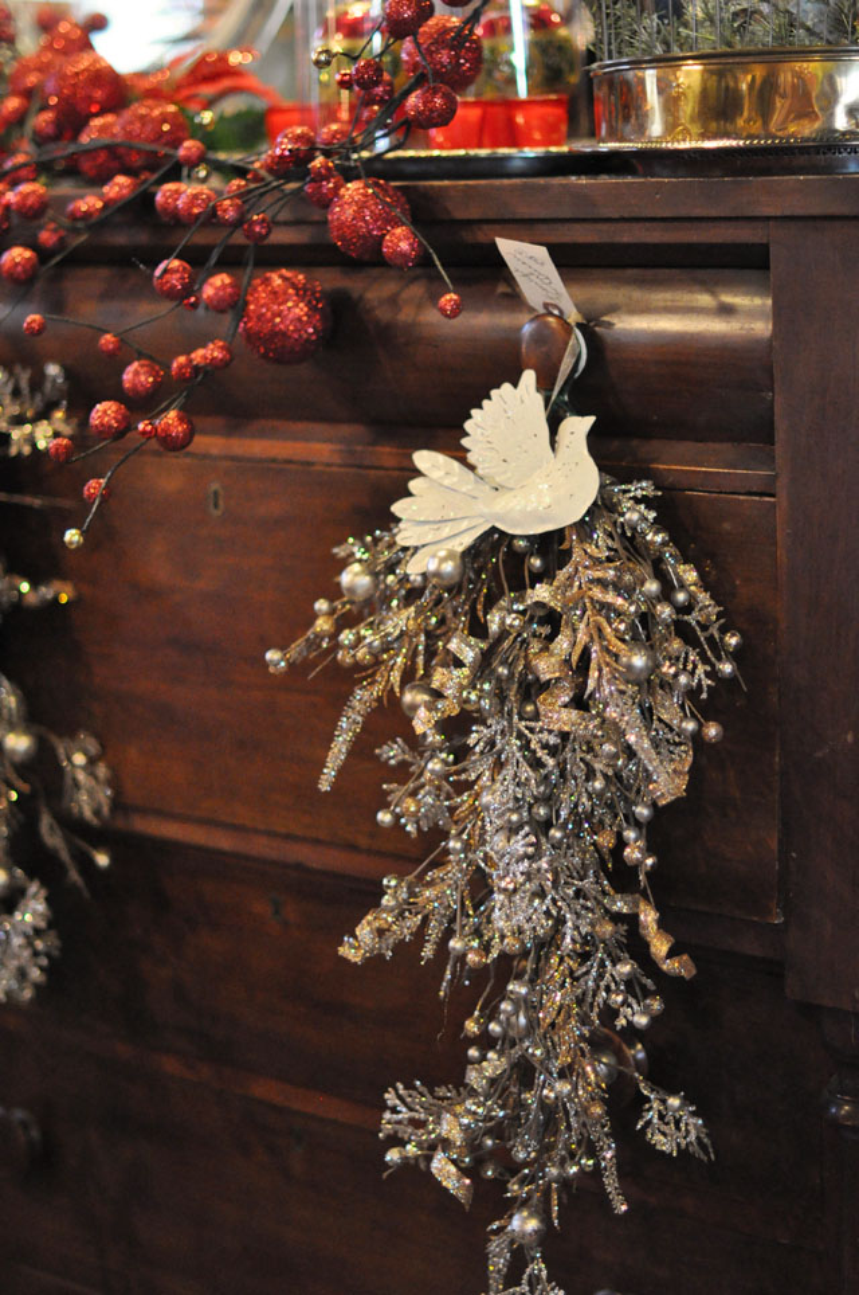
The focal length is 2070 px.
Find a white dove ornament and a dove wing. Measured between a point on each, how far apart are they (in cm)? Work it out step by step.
White dove ornament: at (499, 477), depth ≈ 147.9 cm
Dove wing: at (509, 434), depth ≈ 146.9 cm
Difference in the image plane ≈ 3.0 cm
Depth difference = 147.9 - 146.9 = 1.0 cm
Distance = sqrt(difference in the image plane^2 + depth difference^2) = sqrt(3.0^2 + 1.0^2) = 3.2 cm
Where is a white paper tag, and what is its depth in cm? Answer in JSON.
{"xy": [537, 278], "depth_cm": 146.9}
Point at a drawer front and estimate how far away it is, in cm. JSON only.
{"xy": [483, 341], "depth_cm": 155.3}
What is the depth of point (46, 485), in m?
1.85
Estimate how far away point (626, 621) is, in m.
1.45
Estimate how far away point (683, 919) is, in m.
1.59
